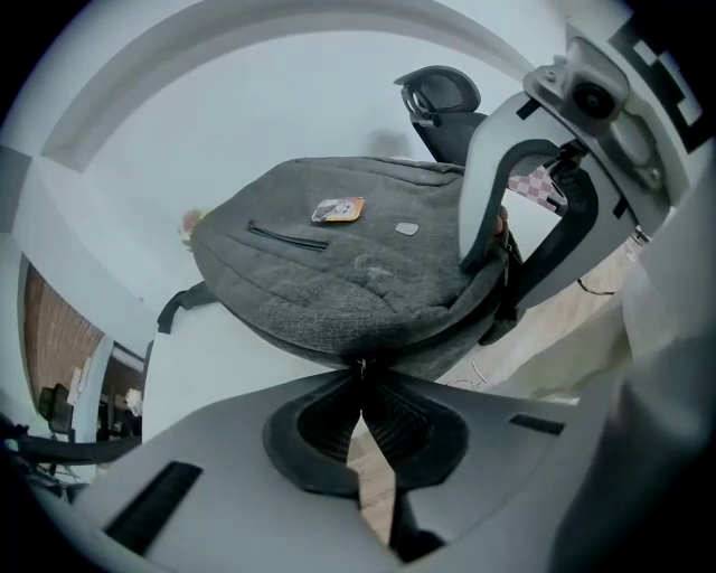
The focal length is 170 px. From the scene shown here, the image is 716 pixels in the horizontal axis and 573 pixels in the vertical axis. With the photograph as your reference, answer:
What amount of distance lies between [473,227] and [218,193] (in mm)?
771

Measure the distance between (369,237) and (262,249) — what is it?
0.387 ft

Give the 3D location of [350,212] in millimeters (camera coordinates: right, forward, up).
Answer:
(-10, 190, 88)

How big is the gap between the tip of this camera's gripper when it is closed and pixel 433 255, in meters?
0.098

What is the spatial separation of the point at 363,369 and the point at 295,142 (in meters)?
0.750

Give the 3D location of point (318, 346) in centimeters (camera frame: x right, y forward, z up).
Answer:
(-2.5, 10.0, -3.8)

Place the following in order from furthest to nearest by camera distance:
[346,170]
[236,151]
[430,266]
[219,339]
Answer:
1. [236,151]
2. [346,170]
3. [219,339]
4. [430,266]

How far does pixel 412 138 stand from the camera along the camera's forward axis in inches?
26.03

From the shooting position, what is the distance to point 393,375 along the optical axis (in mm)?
89

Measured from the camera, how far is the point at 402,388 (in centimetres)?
7.4

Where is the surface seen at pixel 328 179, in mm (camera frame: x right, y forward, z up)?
(-52, 256, 180)

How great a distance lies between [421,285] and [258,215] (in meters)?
0.255

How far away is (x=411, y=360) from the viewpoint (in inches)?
4.14

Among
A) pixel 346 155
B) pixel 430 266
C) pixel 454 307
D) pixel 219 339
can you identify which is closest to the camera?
pixel 454 307

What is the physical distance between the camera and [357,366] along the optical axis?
0.100 meters

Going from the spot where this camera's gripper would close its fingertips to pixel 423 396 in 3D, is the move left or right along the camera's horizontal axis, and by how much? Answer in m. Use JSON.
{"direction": "right", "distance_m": 0.020}

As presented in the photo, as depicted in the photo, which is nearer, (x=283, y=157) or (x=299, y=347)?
(x=299, y=347)

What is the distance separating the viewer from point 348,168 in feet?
0.875

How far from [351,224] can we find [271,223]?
0.123 m

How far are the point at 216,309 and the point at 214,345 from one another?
0.199 feet

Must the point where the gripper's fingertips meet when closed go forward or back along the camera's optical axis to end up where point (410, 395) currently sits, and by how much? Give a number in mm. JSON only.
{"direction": "back", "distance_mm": 43}

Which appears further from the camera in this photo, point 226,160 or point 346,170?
point 226,160

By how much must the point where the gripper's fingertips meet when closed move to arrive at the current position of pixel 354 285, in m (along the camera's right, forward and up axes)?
(-0.012, 0.014, 0.053)

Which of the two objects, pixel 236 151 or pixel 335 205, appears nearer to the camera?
pixel 335 205

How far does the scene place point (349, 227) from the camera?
17.5 cm

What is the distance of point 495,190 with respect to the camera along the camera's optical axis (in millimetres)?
68

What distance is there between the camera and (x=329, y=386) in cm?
7.6
